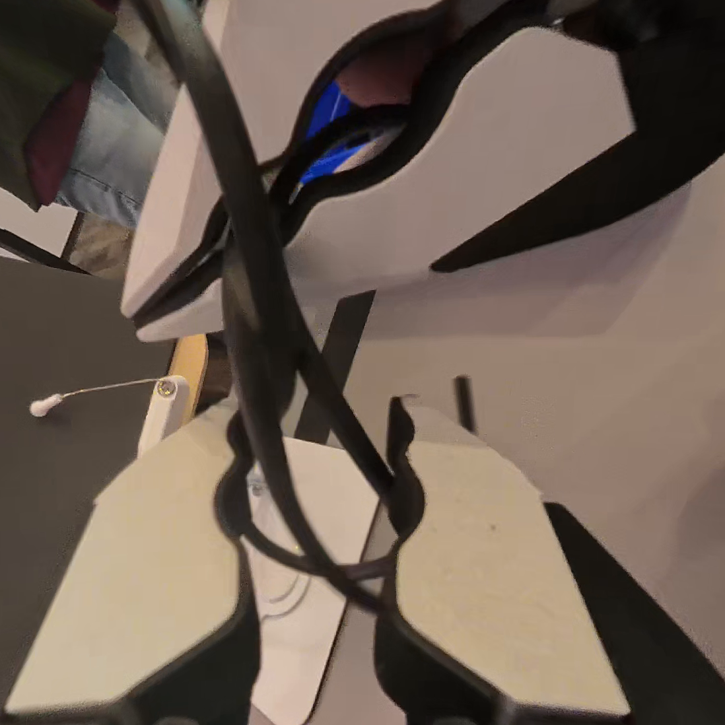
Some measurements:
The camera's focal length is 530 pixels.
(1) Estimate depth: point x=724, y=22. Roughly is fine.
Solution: It's roughly 0.10 m from the lens.
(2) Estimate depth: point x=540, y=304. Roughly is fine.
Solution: It's roughly 0.40 m from the lens.
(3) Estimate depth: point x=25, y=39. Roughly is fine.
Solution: It's roughly 0.82 m from the lens.
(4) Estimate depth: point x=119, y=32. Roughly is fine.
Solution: It's roughly 0.97 m from the lens.
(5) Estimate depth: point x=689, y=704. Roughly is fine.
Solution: It's roughly 0.06 m from the lens.
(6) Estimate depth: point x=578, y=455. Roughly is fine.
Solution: It's roughly 0.33 m from the lens.
